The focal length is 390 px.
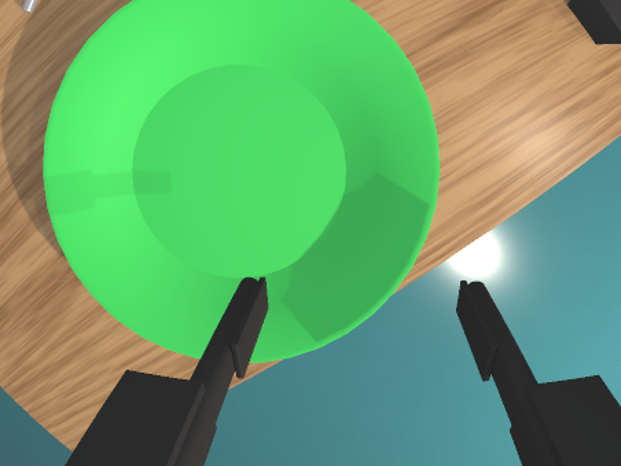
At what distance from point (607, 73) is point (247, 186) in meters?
0.23

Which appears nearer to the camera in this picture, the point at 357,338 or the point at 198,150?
the point at 198,150

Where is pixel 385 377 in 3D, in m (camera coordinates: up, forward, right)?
(-0.416, 1.063, 0.207)

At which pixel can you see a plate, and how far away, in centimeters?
(241,161), 17.9 centimeters

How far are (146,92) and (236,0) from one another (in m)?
0.06

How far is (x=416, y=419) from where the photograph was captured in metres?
1.15

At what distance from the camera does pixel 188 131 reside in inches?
6.77

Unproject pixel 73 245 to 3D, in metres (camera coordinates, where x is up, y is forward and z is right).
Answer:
(-0.007, 0.166, -0.114)

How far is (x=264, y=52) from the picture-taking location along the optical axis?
0.526 ft

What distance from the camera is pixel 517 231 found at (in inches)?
37.18

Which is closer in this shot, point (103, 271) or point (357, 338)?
point (103, 271)

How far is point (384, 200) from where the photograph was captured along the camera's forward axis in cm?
18.3

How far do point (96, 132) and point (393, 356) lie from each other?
1015 mm

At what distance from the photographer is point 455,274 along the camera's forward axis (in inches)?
38.06

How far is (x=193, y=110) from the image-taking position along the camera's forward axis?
16.9 centimetres

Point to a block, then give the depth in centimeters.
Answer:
[607, 7], 14.1 centimeters

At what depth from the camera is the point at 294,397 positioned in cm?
105.5

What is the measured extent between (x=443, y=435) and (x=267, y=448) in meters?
0.60
